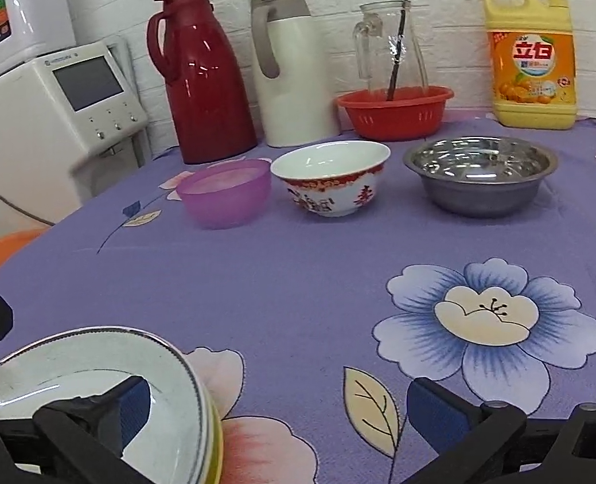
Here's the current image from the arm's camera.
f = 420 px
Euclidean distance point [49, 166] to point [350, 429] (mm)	747
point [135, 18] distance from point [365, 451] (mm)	894
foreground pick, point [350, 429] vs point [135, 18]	point [350, 429]
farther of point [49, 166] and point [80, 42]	point [80, 42]
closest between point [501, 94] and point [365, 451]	point [365, 451]
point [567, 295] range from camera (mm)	232
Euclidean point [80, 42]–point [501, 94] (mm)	867
